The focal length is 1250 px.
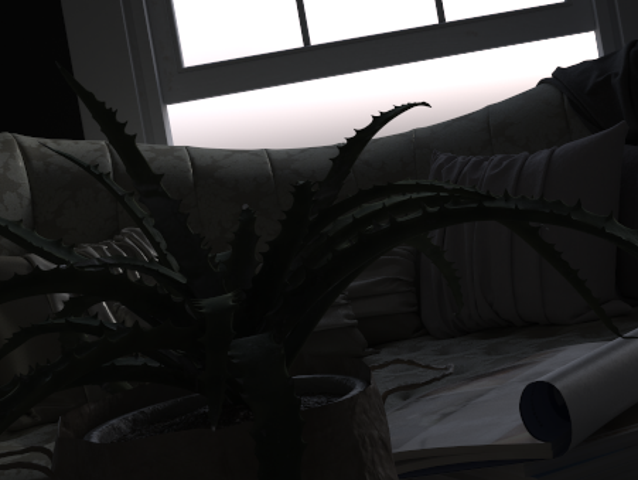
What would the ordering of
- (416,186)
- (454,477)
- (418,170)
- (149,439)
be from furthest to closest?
1. (418,170)
2. (454,477)
3. (416,186)
4. (149,439)

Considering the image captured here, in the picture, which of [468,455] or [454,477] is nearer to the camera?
[468,455]

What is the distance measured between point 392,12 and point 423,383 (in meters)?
3.25

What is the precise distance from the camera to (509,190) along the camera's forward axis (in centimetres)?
291

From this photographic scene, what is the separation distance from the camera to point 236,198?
10.8 feet

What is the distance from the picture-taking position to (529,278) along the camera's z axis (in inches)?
111

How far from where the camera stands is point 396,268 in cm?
310

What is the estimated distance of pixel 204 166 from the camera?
11.0 ft

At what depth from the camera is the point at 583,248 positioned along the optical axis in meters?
2.81

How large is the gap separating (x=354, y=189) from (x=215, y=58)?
2.88 feet

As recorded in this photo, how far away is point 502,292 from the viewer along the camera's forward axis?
2.85m

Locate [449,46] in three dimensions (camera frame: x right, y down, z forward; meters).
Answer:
(0.40, -0.60, 3.84)

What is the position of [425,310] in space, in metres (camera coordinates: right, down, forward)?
(0.26, 0.17, 3.06)

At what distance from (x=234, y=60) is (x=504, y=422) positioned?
9.98 feet

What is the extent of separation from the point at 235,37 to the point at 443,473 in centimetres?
310

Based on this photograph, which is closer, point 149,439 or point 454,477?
point 149,439

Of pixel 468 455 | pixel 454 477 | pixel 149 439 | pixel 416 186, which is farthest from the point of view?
pixel 454 477

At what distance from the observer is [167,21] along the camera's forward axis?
12.8ft

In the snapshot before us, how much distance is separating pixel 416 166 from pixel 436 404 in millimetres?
2222

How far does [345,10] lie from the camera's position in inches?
153

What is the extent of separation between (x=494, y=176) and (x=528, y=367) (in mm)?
1837

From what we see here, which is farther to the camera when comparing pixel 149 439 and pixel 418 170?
pixel 418 170

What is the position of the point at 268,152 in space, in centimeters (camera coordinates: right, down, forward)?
(-14, -24, 342)
